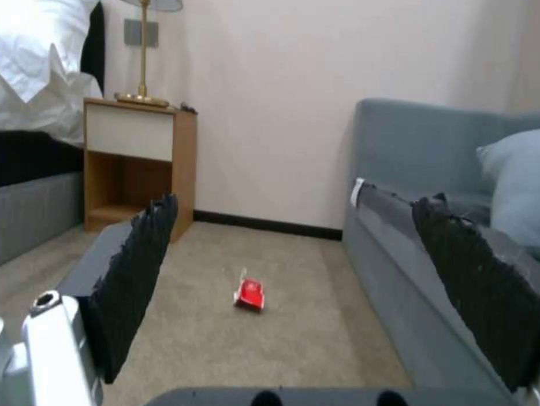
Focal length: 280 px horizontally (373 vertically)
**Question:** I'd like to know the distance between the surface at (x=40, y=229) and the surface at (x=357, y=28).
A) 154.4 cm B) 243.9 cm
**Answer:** A)

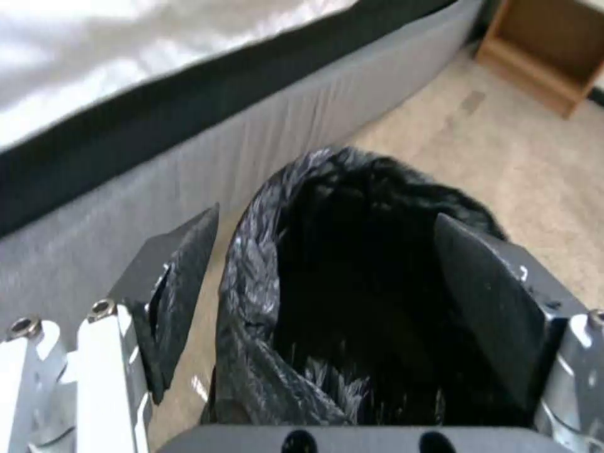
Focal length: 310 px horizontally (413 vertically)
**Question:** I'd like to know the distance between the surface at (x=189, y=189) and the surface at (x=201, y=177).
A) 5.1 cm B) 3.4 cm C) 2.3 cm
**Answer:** C)

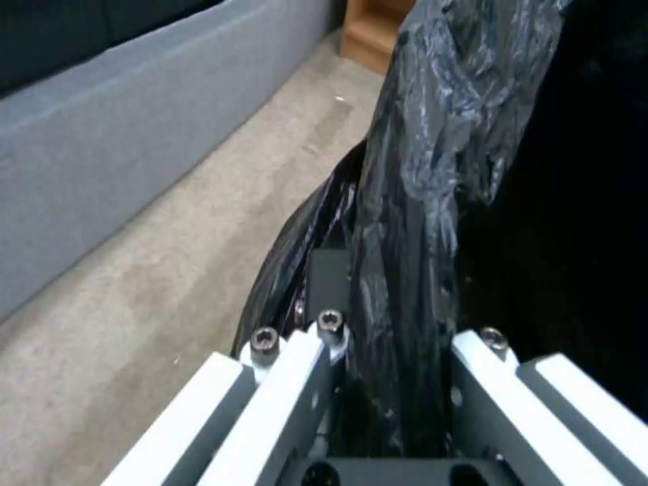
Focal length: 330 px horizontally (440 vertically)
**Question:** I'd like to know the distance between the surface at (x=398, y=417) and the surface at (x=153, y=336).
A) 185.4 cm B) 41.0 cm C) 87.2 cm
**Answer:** B)

